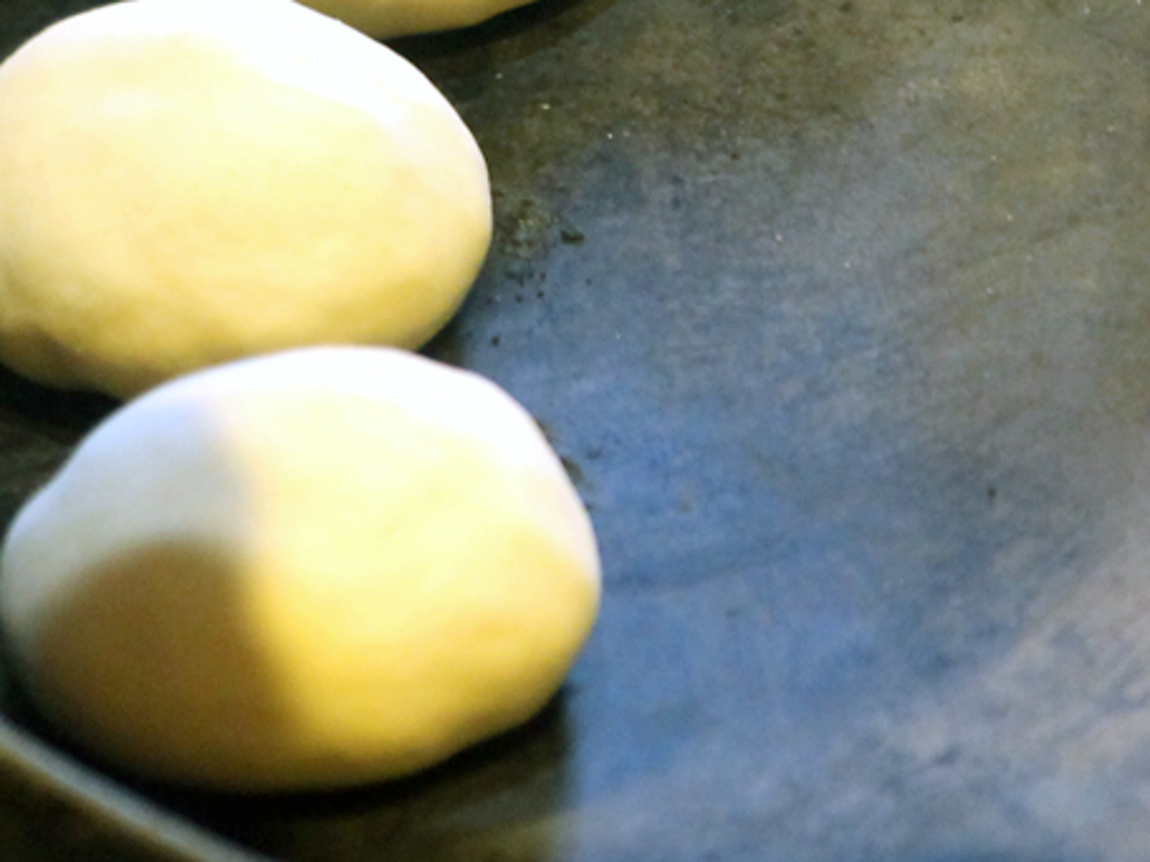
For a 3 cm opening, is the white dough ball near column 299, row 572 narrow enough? no
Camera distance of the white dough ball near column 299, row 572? ~45.9 cm
